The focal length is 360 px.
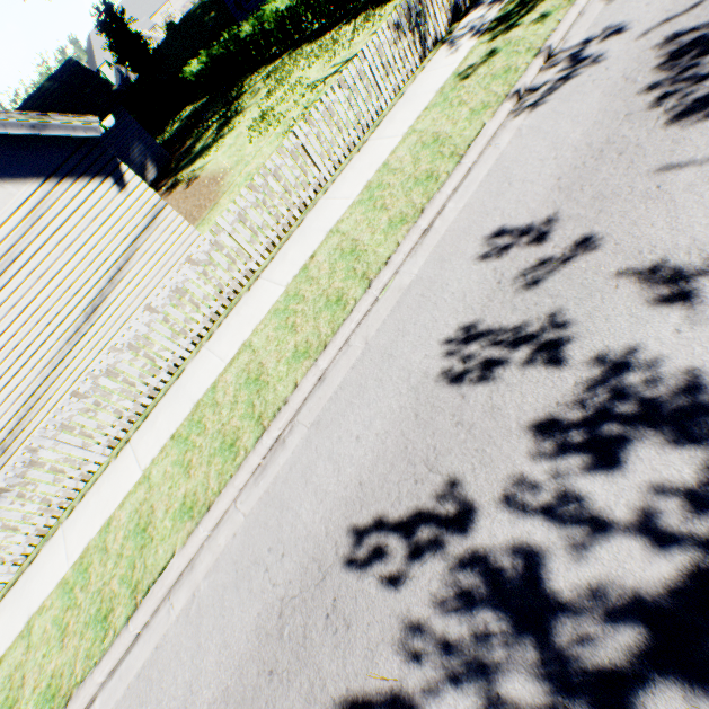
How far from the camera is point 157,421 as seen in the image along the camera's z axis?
667 cm

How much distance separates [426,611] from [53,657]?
539cm

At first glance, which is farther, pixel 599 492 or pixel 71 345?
pixel 71 345

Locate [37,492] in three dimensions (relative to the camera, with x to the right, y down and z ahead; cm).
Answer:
(-696, 302, 795)

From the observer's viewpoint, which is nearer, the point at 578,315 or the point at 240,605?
the point at 578,315

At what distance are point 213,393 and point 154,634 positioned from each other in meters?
3.24

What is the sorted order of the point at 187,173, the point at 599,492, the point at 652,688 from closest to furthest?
the point at 652,688 < the point at 599,492 < the point at 187,173

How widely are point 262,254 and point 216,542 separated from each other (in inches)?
219

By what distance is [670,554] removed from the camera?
7.98 ft

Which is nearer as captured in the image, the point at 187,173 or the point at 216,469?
the point at 216,469

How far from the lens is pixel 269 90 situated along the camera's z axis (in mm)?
16780

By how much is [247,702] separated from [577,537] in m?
3.35

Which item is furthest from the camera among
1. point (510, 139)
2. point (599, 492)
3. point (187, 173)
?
point (187, 173)

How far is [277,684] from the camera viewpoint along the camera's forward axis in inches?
130

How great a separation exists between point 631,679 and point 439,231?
16.6ft

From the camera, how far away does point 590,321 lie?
139 inches

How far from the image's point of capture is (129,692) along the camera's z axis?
411cm

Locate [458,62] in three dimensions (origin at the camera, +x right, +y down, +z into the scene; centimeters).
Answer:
(225, -633, 784)

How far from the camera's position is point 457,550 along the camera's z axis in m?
3.11

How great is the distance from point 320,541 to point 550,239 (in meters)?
4.33

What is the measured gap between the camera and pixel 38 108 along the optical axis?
61.0 feet

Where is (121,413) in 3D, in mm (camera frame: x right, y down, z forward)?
(-4456, 1120, 6913)

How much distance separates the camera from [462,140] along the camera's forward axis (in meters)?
6.17
